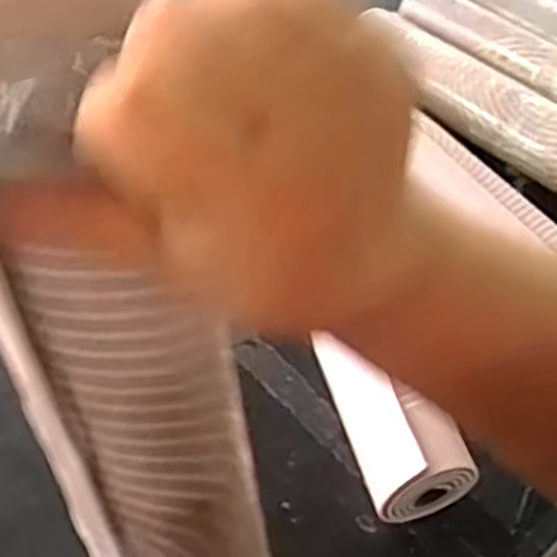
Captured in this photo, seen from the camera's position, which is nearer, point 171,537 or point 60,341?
point 60,341

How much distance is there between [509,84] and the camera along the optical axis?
0.872m

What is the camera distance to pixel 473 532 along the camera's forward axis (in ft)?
1.969

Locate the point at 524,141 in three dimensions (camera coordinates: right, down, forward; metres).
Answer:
(0.254, -0.142, 0.814)

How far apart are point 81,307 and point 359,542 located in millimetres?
413

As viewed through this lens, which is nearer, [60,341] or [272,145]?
[272,145]

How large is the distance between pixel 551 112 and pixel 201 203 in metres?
0.722

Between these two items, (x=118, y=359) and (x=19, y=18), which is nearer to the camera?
(x=19, y=18)

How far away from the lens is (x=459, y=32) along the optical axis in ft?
3.019

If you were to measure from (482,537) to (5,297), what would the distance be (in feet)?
1.479

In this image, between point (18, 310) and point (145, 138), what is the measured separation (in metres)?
0.101

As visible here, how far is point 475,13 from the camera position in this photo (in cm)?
91.8

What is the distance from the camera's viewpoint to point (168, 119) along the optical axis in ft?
0.593

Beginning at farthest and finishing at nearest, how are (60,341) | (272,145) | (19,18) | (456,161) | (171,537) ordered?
(456,161), (171,537), (60,341), (19,18), (272,145)

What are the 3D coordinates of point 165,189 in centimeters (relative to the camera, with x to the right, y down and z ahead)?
(-2.4, -2.0, 18.6)

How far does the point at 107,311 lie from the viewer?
0.858ft

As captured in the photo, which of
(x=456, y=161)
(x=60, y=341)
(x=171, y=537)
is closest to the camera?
(x=60, y=341)

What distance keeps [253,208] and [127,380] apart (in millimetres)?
108

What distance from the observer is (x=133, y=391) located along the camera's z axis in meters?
0.279

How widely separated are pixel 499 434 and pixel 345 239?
14.5 cm

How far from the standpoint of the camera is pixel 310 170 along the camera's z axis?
18.7 centimetres

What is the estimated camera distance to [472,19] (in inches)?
36.08

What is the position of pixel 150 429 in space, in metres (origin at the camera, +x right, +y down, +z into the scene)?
(-0.043, 0.051, 0.289)
